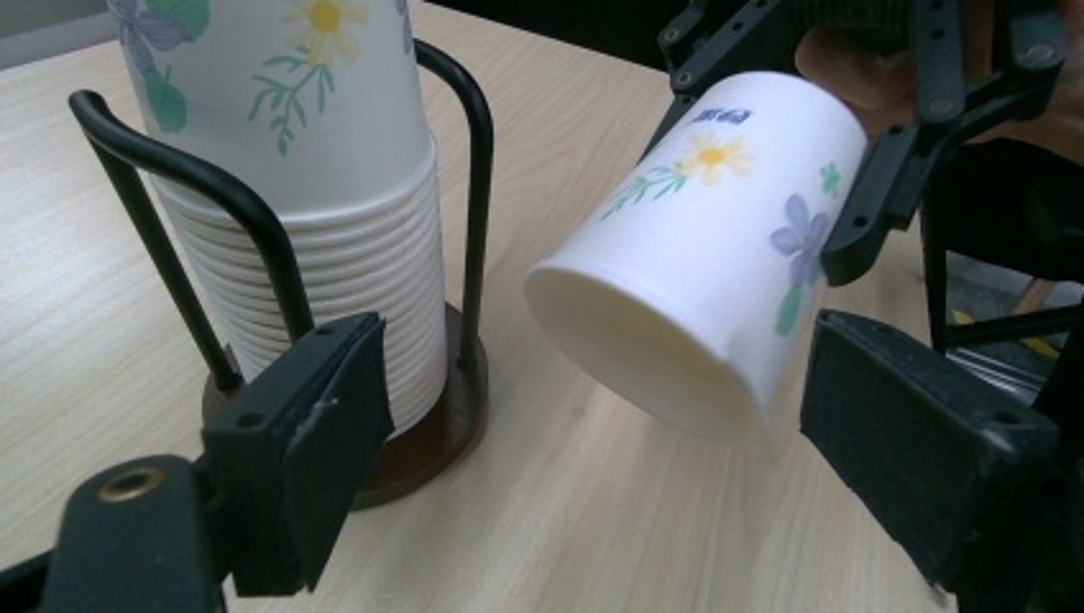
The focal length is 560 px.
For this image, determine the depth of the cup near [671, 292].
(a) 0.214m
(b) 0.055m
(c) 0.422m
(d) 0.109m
d
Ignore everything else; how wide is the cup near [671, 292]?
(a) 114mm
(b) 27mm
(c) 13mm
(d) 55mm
d
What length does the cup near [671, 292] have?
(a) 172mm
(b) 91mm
b
